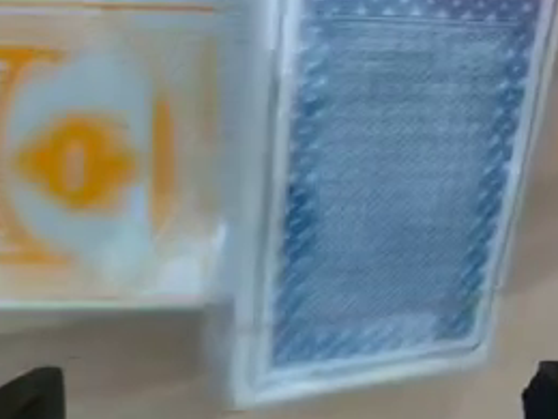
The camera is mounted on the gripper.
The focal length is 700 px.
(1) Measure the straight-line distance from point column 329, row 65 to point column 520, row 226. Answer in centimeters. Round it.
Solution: Approximately 8 cm.
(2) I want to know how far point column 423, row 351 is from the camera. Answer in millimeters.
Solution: Approximately 159 mm.
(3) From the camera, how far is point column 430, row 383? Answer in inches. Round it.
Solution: Approximately 8 in.
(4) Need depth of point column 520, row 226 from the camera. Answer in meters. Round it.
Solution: Approximately 0.18 m.
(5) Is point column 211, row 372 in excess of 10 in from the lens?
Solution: No.
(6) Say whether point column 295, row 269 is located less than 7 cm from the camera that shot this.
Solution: No.
